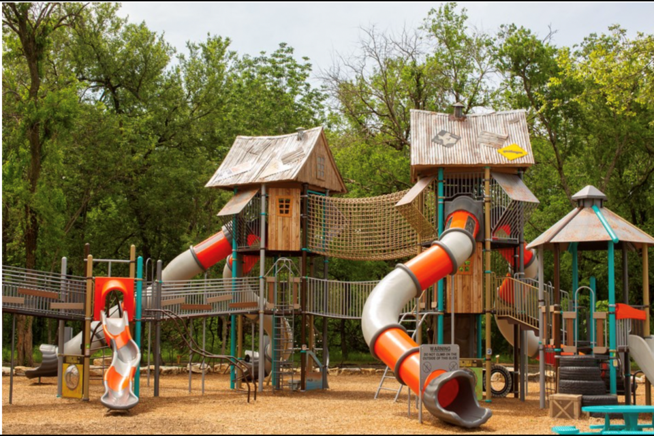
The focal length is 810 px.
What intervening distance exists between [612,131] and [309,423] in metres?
23.0

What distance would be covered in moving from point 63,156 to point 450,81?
15876 mm

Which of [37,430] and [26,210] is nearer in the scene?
[37,430]

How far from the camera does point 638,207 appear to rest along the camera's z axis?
1347 inches

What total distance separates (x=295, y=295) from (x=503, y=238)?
5.41 m

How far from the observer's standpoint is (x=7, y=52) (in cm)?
2672

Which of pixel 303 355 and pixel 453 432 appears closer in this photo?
pixel 453 432

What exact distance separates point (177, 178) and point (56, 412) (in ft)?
63.1

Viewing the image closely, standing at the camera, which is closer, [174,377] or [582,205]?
[582,205]

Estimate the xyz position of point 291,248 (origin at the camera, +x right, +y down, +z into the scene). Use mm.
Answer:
(-918, 778, 20781)

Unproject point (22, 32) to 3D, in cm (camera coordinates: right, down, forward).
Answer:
(-971, -593, 2586)

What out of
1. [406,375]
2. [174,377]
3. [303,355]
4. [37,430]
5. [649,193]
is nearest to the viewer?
[37,430]

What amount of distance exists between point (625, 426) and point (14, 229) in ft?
83.8

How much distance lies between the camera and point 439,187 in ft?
63.1

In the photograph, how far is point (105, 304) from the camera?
17188mm

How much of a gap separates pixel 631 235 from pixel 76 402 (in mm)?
11786

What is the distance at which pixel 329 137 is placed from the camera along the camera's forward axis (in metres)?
38.1

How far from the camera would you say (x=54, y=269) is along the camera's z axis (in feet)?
101

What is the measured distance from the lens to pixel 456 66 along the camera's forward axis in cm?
3409

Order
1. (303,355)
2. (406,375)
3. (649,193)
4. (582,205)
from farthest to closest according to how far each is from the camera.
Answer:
(649,193)
(303,355)
(582,205)
(406,375)

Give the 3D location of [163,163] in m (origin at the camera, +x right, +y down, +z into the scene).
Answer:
(-7.00, -2.31, 34.59)

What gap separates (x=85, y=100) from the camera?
36.9 meters

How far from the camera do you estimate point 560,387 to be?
1501cm
